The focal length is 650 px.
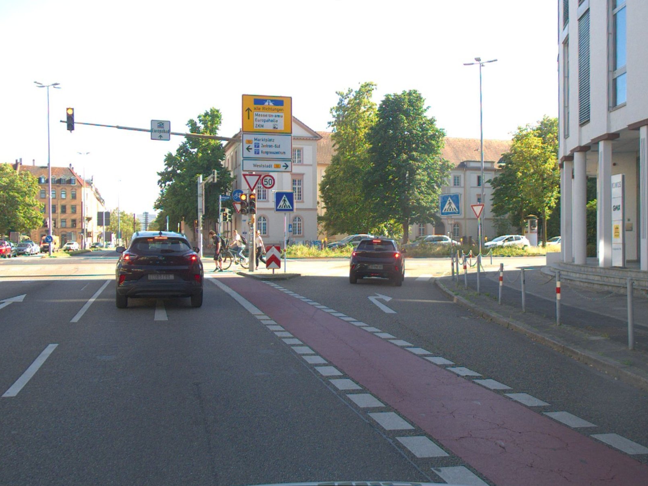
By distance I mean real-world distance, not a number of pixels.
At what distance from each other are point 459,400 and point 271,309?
776 cm

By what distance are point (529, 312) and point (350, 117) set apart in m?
62.4

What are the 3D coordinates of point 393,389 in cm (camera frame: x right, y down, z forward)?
(71, 144, 674)

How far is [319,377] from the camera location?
7221 millimetres

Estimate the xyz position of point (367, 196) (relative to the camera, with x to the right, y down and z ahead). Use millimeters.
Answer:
(4706, -4855, 71070)

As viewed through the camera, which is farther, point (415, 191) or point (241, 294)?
point (415, 191)

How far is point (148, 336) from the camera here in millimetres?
9875

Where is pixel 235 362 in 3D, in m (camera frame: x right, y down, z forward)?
(-1.09, 1.41, 8.10)

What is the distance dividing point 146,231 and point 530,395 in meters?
9.72

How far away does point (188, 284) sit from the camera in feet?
43.9

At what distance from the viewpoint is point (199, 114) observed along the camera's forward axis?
7377 cm

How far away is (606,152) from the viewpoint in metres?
22.7

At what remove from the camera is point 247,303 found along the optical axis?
14838mm

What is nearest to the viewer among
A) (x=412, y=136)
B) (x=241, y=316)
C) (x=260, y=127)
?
(x=241, y=316)

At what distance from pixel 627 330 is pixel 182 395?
286 inches

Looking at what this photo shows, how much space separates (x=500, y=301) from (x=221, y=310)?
6.53m

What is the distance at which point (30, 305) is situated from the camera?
13.9 m

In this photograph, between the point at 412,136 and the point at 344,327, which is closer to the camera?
the point at 344,327

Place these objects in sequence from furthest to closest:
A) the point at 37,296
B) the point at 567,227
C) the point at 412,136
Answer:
the point at 412,136, the point at 567,227, the point at 37,296

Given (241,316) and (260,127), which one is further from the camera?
(260,127)

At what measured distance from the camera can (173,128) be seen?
85.6 ft

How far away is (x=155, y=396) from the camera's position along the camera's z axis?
6305mm

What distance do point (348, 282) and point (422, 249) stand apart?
26.7 m
